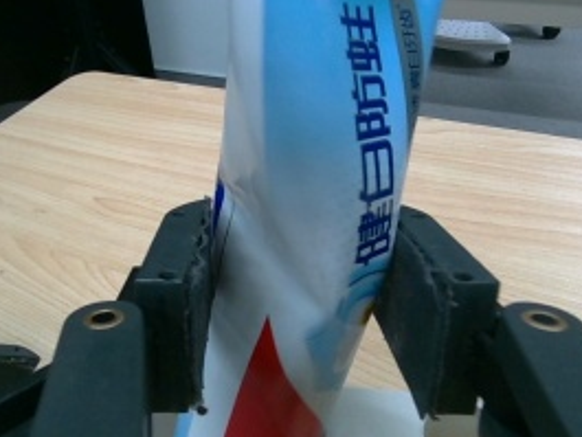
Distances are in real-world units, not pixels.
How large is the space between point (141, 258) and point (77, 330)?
23.4 cm

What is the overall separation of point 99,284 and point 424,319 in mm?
237

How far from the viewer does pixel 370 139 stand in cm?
7.7

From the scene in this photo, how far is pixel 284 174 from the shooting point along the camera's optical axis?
0.076 meters

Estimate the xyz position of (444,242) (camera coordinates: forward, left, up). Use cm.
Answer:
(8.7, -2.7, -0.4)

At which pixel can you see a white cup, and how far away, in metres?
(385, 429), 0.114 metres

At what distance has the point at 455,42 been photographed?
1.772 meters

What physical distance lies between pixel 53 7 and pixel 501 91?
1474 mm

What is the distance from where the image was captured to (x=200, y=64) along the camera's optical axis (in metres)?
1.605

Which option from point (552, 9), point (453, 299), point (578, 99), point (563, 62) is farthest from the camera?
point (563, 62)

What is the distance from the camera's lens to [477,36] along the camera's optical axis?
1.754m

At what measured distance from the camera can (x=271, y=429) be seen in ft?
0.298

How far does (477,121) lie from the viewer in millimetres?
1512

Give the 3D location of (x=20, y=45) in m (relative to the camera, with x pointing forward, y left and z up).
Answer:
(1.361, 0.816, 0.525)

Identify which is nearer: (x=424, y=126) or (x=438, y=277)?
(x=438, y=277)

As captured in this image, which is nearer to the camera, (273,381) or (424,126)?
(273,381)

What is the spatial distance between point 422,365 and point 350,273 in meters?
0.019

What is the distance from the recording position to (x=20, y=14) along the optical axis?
1.322 m
